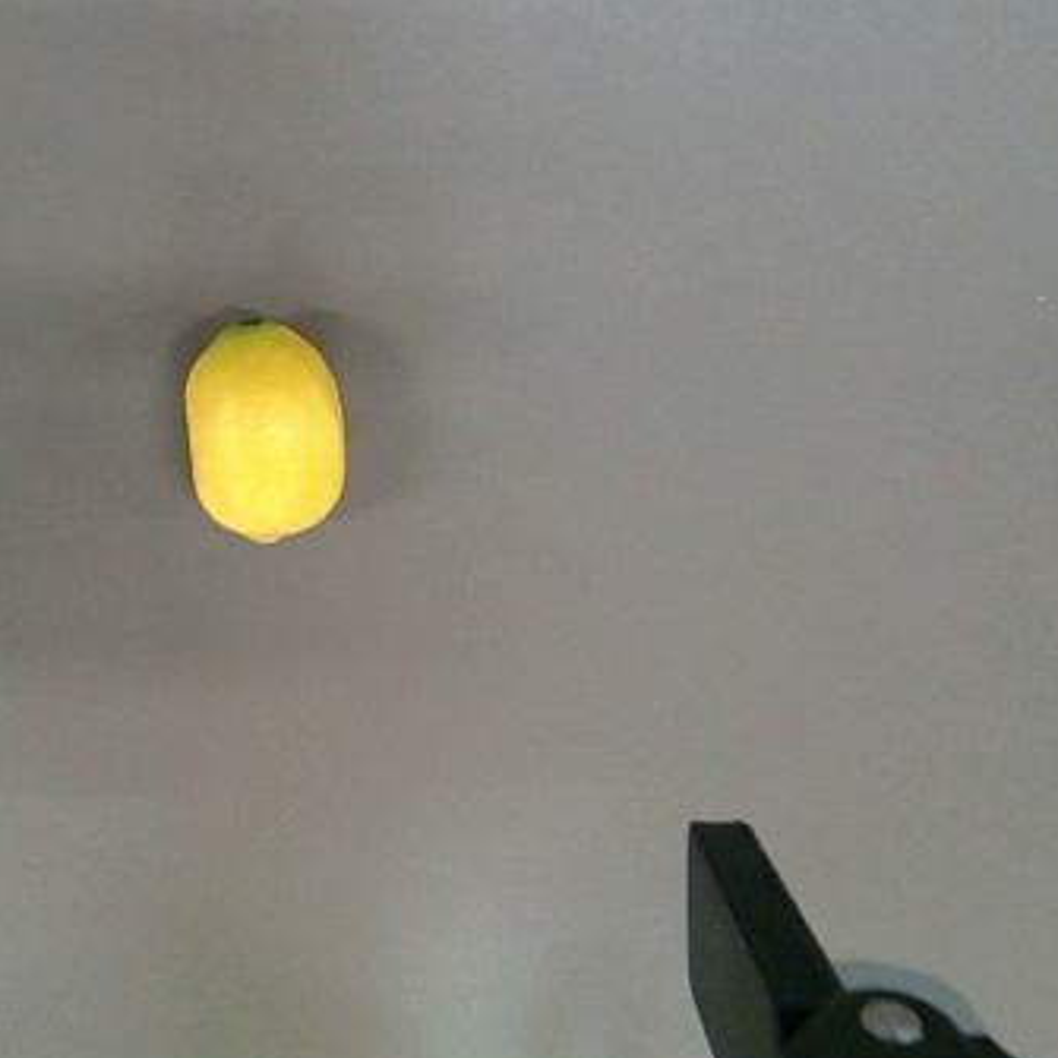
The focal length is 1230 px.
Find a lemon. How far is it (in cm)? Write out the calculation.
Pixel: (263, 412)
Edges: (259, 319), (272, 540)
Size in the image = sqrt((272 - 259)^2 + (540 - 319)^2) = 221 px
True size ≈ 8.6 cm
Distance from the camera = focal length * true size / size in the image = 1230 * 8.6 / 221 = 47.9 cm
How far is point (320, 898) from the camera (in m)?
0.609
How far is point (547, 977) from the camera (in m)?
0.627
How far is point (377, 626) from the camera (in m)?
0.553
